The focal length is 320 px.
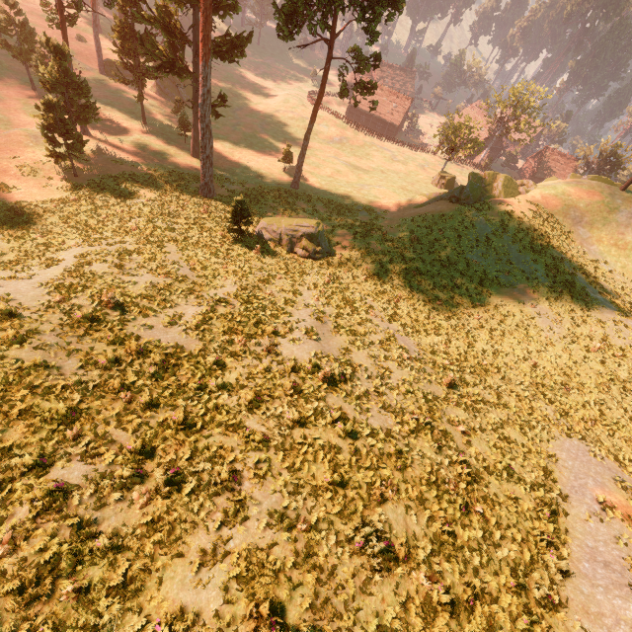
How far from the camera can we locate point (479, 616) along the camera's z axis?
285 inches

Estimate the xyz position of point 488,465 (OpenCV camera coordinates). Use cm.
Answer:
(630, 547, 1155)

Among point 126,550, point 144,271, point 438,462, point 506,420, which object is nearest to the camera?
point 126,550

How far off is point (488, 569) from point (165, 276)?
17.3 metres

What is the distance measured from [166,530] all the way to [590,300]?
29.3 m

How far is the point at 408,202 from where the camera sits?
38.2m

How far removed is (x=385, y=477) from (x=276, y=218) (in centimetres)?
2205

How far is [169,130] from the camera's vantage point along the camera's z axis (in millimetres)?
42469

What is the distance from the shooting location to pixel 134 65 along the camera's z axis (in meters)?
38.0

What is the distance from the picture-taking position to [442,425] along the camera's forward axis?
499 inches

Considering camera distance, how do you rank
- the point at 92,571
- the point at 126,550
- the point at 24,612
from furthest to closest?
the point at 126,550 > the point at 92,571 > the point at 24,612

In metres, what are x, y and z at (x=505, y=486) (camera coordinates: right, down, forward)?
(6.62, 5.96, 11.06)

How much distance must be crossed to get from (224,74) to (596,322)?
76.5 meters

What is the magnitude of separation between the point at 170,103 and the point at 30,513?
2388 inches

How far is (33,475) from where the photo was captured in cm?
718

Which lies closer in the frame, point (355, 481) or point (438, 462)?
point (355, 481)

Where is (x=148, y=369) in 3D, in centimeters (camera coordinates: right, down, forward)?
(-561, 180, 1059)

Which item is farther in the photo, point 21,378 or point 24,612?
point 21,378

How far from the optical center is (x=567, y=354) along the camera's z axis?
63.4 feet

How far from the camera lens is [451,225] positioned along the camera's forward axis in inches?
1155

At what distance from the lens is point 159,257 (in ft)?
62.7

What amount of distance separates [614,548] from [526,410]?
676cm

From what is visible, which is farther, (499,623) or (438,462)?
(438,462)
